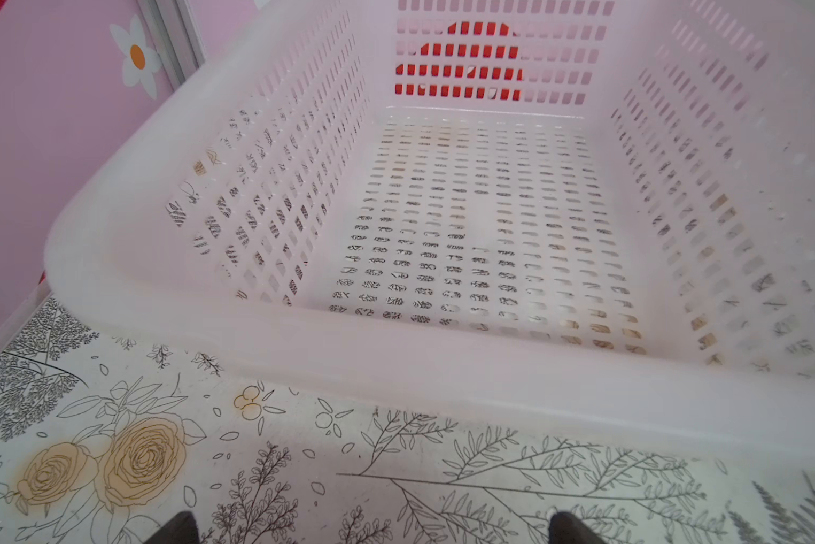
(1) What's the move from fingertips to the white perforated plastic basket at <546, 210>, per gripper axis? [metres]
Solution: 0.120 to the right, 0.044 up, 0.191 forward
